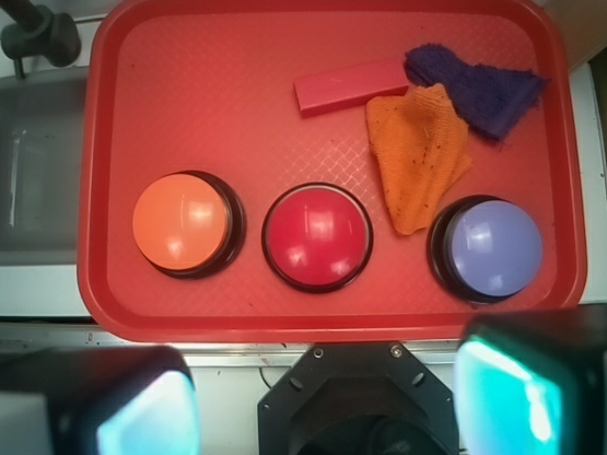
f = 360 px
1. Interpolating halfway from the orange cloth rag toward the orange button located at (x=183, y=223), is the new point to the right or left of where you started?
left
2. With y measured upward from the image's bottom edge, which of the orange cloth rag or the orange button located at (x=183, y=223) comes first when sorting by y descending?
the orange cloth rag
3. Compared with the orange button located at (x=183, y=223), which side edge of the frame is the orange cloth rag closer to, left or right?
right
